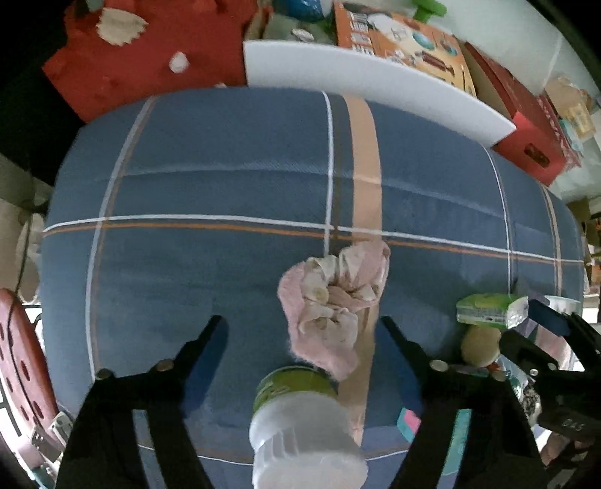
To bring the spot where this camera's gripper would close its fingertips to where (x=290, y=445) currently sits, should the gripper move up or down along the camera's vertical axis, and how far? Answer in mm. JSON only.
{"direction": "down", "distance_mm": 39}

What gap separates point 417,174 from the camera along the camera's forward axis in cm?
19.3

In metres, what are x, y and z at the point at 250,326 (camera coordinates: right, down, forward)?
(-0.035, 0.048, 0.159)

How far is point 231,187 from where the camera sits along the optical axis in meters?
0.170

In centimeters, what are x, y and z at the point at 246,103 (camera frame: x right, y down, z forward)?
(-5.2, -15.1, 18.4)

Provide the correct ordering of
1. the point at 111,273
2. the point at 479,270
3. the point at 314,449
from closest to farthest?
1. the point at 314,449
2. the point at 111,273
3. the point at 479,270

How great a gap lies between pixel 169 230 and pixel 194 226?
2.2cm

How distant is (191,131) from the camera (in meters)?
0.173

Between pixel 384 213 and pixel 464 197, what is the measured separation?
112 millimetres

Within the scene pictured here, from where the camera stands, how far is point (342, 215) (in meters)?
0.178

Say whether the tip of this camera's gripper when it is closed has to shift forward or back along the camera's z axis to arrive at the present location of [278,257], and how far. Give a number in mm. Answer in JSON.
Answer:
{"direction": "forward", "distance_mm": 37}

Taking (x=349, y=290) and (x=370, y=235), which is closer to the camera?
(x=349, y=290)

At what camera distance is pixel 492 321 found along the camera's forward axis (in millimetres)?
135

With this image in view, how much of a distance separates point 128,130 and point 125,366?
23.2 centimetres

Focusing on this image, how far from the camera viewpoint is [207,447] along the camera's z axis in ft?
0.468

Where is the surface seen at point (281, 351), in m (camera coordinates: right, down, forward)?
(-0.013, 0.068, 0.160)

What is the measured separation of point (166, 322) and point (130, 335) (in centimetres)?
4.0

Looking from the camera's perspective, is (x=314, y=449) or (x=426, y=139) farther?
(x=426, y=139)

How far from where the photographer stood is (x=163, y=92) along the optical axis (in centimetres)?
20.4

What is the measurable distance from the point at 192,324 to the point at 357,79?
297mm

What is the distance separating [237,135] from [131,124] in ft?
0.439

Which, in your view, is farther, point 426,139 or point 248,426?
point 426,139

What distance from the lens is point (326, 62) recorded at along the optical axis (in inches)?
7.21

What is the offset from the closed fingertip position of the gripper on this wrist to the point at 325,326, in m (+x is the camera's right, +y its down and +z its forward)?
(0.014, 0.003, -0.007)

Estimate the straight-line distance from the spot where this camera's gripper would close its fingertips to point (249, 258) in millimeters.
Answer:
61

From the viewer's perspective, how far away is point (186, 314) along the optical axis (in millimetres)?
153

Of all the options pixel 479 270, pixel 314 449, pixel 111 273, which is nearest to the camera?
pixel 314 449
